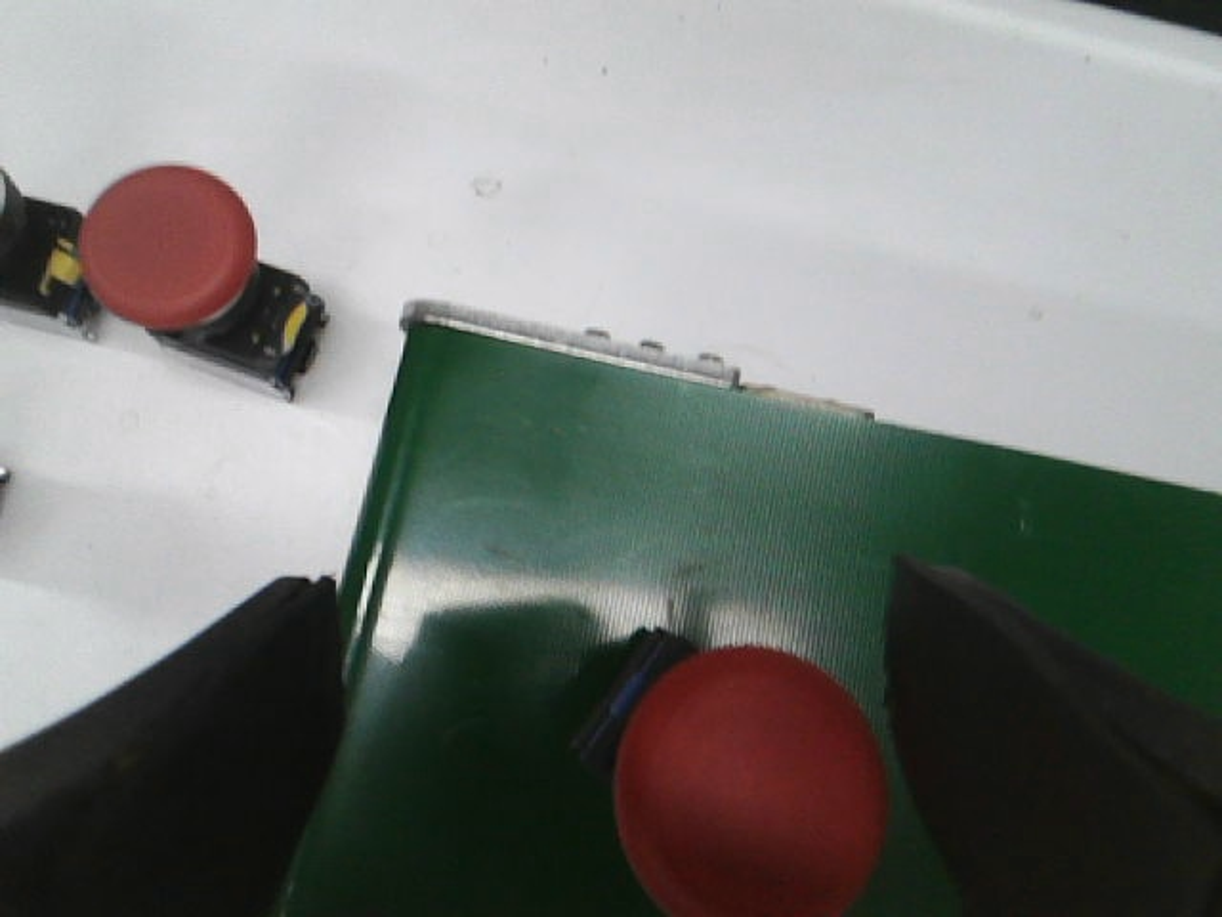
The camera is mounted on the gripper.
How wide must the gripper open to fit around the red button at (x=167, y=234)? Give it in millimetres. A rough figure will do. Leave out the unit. 38
